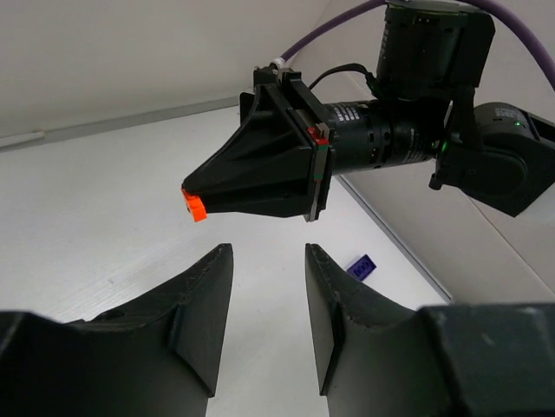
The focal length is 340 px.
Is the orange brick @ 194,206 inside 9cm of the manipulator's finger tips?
yes

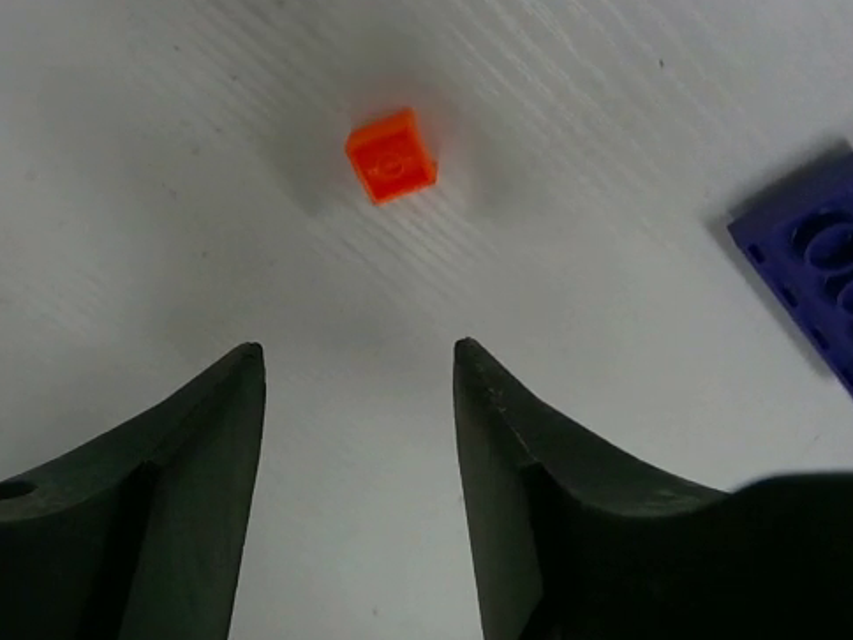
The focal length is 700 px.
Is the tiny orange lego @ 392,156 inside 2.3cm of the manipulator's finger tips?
no

